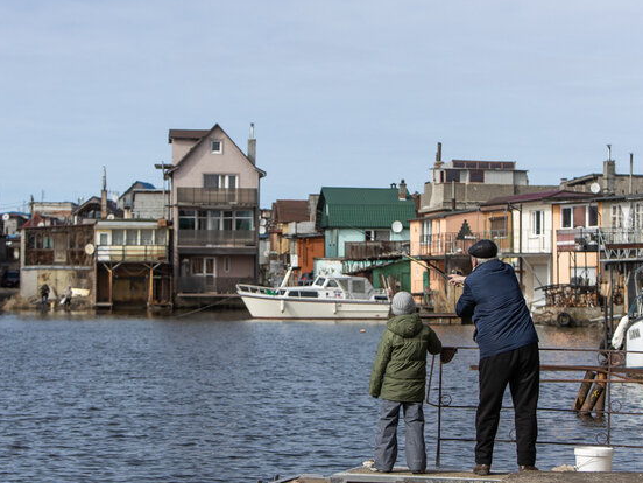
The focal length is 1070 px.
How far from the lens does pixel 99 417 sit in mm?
23365

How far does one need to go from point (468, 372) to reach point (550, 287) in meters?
22.1

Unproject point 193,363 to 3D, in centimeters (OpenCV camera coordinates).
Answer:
(-448, 428, 3756)

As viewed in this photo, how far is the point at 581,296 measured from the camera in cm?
5487

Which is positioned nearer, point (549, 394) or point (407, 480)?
point (407, 480)

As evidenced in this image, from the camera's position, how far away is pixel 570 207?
198ft

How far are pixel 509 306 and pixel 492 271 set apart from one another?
0.38 meters

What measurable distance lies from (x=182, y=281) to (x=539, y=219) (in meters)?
25.7

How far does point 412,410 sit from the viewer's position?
11.1 m

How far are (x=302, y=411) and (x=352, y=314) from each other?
132 ft

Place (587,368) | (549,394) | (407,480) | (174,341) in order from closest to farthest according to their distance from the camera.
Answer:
(407,480), (587,368), (549,394), (174,341)

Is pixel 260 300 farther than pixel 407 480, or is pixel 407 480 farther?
pixel 260 300

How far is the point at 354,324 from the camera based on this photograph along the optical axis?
62.7m

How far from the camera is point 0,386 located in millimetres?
29626

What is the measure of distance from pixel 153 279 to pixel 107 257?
3.62m

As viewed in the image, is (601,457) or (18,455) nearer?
(601,457)

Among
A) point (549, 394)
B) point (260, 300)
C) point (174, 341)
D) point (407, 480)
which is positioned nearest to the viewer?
point (407, 480)

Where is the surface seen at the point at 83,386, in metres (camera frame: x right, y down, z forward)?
(-6.61, 4.03, 29.65)

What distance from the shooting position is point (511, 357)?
9938mm

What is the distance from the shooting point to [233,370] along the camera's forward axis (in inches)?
1377

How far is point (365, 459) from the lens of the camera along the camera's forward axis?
685 inches

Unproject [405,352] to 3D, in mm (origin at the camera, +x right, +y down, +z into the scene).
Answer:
(872, 1149, 11063)

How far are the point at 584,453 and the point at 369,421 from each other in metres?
11.4
